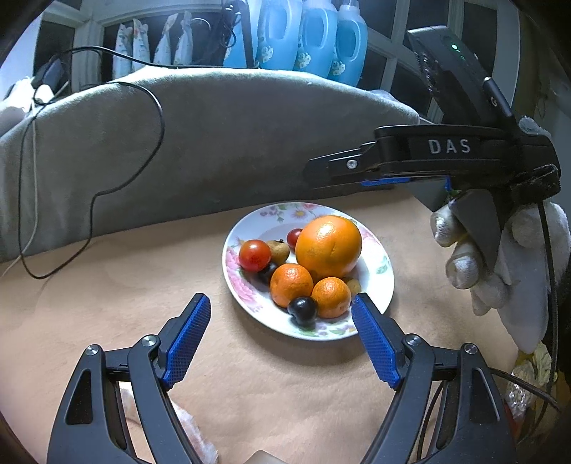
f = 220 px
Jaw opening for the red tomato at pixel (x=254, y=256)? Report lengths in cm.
It measures about 2.9 cm.

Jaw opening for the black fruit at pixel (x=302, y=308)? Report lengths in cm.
It measures about 2.3 cm.

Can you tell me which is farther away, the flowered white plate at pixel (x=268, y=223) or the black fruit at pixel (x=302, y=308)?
Probably the flowered white plate.

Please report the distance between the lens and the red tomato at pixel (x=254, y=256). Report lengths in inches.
Depth: 7.6 in.

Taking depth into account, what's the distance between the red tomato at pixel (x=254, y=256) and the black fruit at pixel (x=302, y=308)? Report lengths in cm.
Looks like 6.3 cm.

